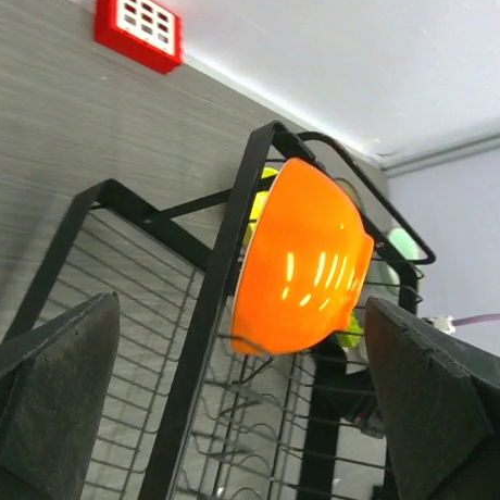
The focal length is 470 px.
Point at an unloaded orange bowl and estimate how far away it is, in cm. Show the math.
Pixel: (310, 247)
Opposite edges: (276, 353), (333, 182)
Apparent size = sqrt((333 - 276)**2 + (353 - 182)**2) = 180 px
Actual size ~ 10.0 cm
Distance from the camera = focal length * actual size / apparent size = 470 * 10.0 / 180 = 26.1 cm
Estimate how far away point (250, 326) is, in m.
0.238
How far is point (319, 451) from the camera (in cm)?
60.1
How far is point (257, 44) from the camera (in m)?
0.614
